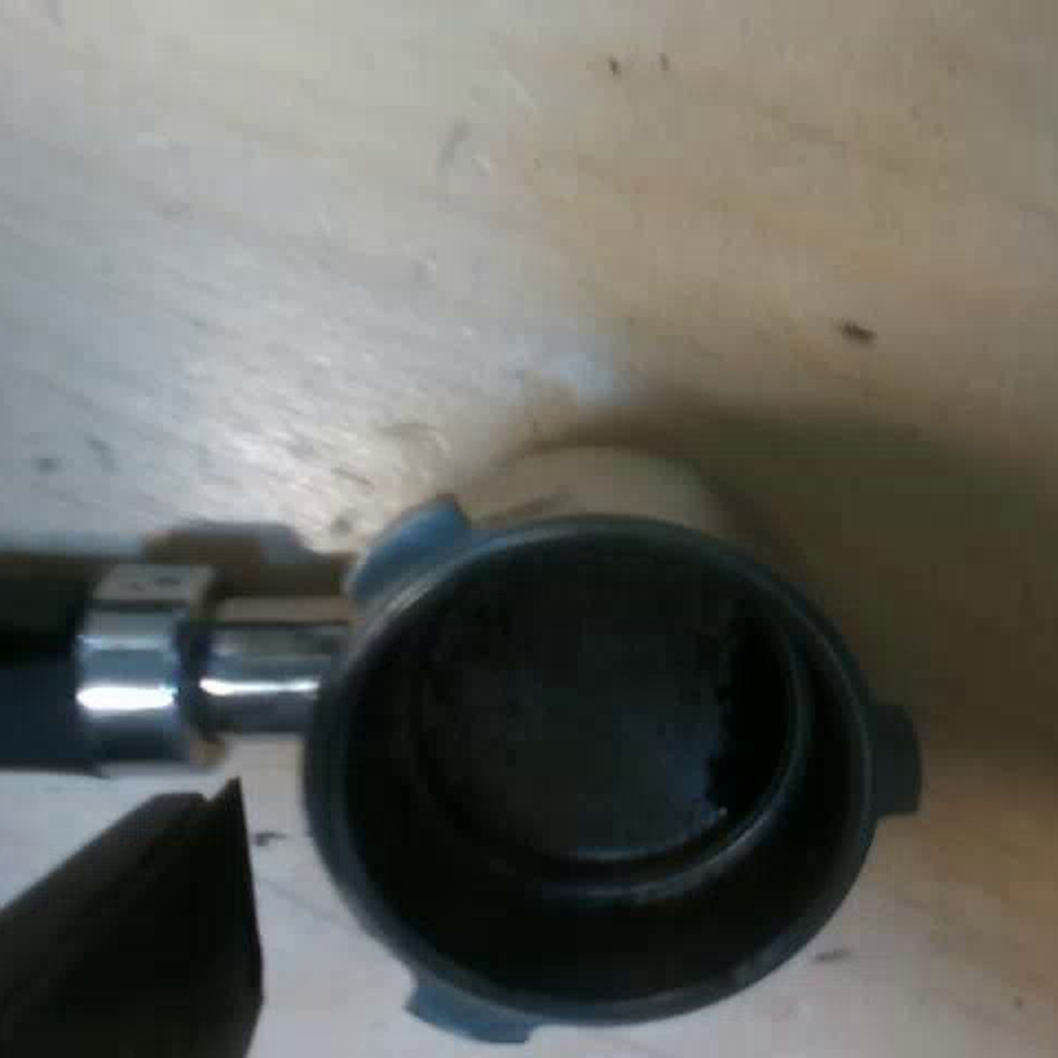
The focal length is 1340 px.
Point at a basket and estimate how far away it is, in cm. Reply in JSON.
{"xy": [594, 761], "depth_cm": 17.6}
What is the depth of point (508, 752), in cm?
17.6
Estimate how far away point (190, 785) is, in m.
0.183
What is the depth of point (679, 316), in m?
0.168
